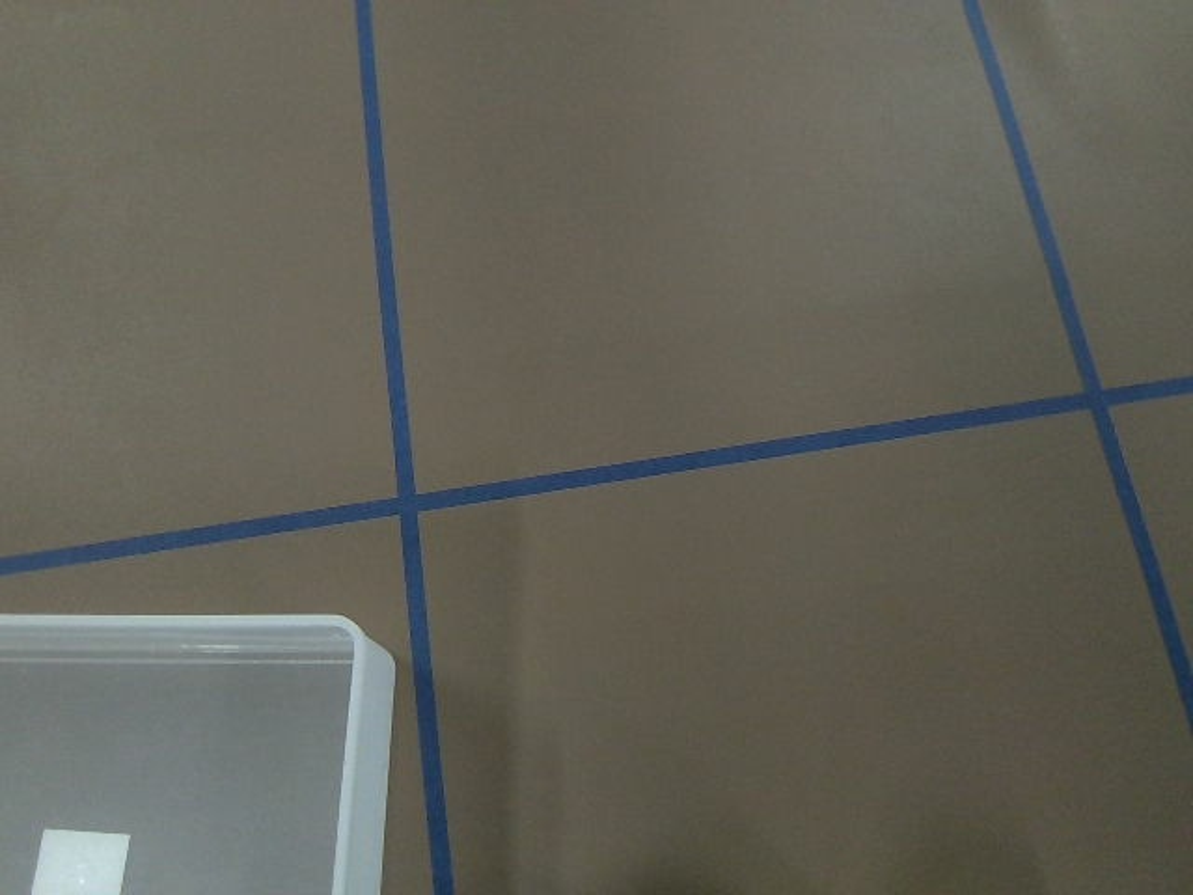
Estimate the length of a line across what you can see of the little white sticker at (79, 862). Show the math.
Actual span ≈ 4.5 cm
Edges: (38, 862), (125, 862)
Span in pixels = 125 − 38 = 87 px
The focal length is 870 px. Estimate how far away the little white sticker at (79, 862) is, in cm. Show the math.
Depth = focal length × actual span ÷ span in pixels = 870 × 4.5 ÷ 87 = 45.0 cm
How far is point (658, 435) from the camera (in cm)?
49.3
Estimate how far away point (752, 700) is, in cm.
45.4
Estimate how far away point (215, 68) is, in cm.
56.0
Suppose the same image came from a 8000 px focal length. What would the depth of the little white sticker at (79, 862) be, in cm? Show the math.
Depth = focal length × actual span ÷ span in pixels = 8000 × 4.5 ÷ 87 = 413.8 cm
